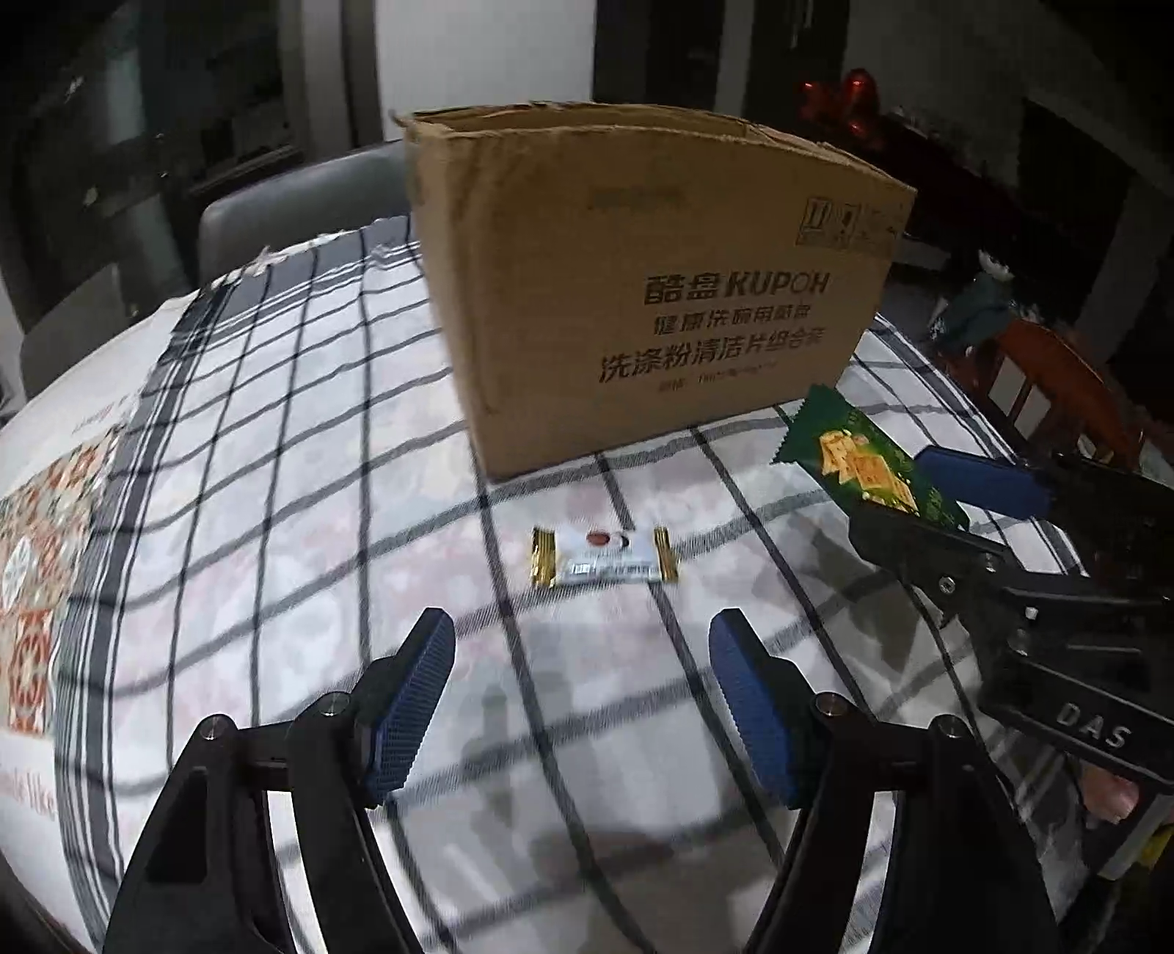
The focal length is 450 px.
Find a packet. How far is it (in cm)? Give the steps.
Location: (564, 555)
Edges: (532, 557), (675, 556)
Size in pixels = √((675 - 532)² + (557 - 556)²) = 143 px
Physical size ≈ 5.9 cm
Distance = focal length × physical size / size in pixels = 450 × 5.9 / 143 = 18.6 cm
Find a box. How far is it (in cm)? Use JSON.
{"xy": [633, 273], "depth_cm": 14.2}
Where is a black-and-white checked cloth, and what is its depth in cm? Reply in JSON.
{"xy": [299, 494], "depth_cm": 20.1}
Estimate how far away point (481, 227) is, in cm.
11.0
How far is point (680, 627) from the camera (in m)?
0.169
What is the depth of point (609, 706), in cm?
15.0
